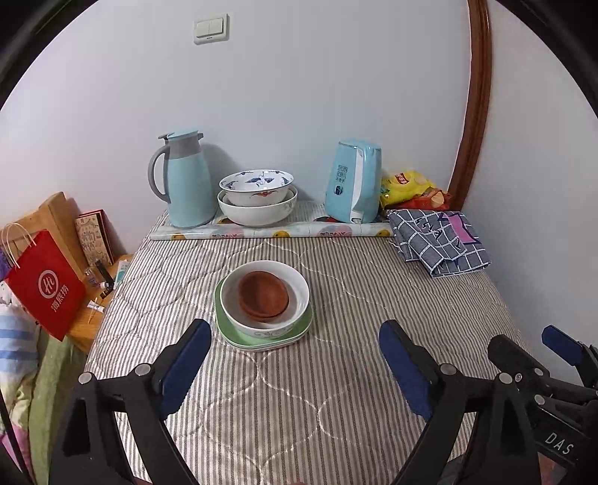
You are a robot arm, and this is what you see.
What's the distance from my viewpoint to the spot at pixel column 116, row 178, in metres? I'd estimate 0.553 metres.
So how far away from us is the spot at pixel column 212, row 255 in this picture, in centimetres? Roughly 48.0 centimetres.
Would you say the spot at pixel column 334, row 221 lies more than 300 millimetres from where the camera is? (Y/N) Y.
